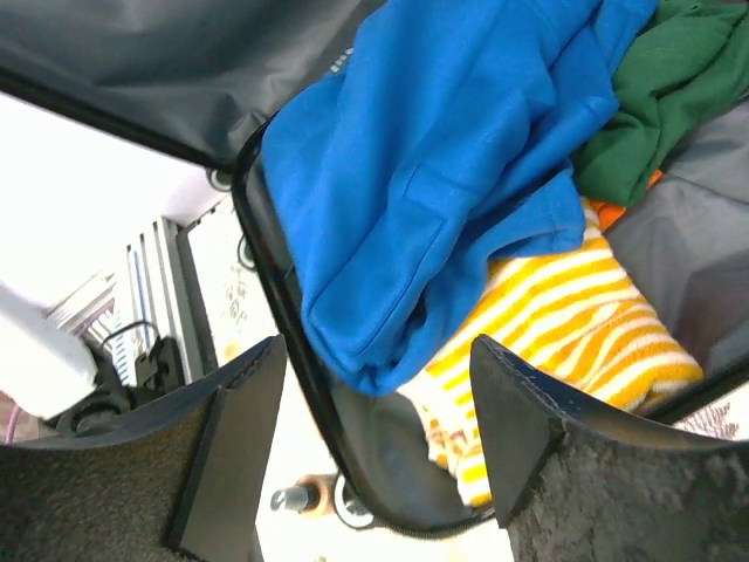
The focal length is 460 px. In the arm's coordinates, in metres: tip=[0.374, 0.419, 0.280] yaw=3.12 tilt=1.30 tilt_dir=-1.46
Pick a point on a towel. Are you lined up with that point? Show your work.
Towel: at (570, 313)
Going straight down, the gripper lands at: (469, 394)
Error right in the picture ≈ 0.052 m
Error up in the picture ≈ 0.060 m
Picture right, in the arm's axes = (cos(yaw), sin(yaw)) = (cos(3.12), sin(3.12)) = (-1.000, 0.022)
Picture up, in the arm's axes = (-sin(yaw), cos(yaw)) = (-0.022, -1.000)
Move = error right · picture right + error up · picture up = 0.052 · (-1.000, 0.022) + 0.060 · (-0.022, -1.000) = (-0.053, -0.059) m
Target = tip + move = (0.374, 0.419) + (-0.053, -0.059) = (0.321, 0.360) m
Length of the move = √((-0.053)² + (-0.059)²) = 0.079 m
Lined up (within 0.02 m)? 0.079 ≥ 0.02, so no
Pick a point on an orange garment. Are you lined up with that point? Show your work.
Orange garment: at (610, 213)
Going straight down, the gripper lands at: (469, 394)
Error right in the picture ≈ 0.089 m
Error up in the picture ≈ 0.136 m
Picture right, in the arm's axes = (cos(yaw), sin(yaw)) = (cos(3.12), sin(3.12)) = (-1.000, 0.022)
Picture up, in the arm's axes = (-sin(yaw), cos(yaw)) = (-0.022, -1.000)
Move = error right · picture right + error up · picture up = 0.089 · (-1.000, 0.022) + 0.136 · (-0.022, -1.000) = (-0.092, -0.134) m
Target = tip + move = (0.374, 0.419) + (-0.092, -0.134) = (0.282, 0.285) m
Length of the move = √((-0.092)² + (-0.134)²) = 0.163 m
Lined up (within 0.02 m)? 0.163 ≥ 0.02, so no
